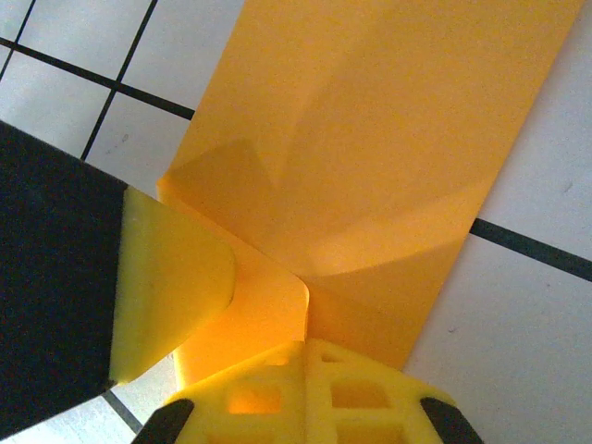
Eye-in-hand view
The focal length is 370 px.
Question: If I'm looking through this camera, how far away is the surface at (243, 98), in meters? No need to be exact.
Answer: around 0.12 meters

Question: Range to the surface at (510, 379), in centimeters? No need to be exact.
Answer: around 8 centimeters

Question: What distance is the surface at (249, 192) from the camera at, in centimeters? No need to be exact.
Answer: around 11 centimeters

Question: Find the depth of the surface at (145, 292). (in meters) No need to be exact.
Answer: around 0.07 meters

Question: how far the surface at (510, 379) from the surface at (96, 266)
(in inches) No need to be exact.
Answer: around 3 inches

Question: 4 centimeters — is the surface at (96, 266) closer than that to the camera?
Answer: no

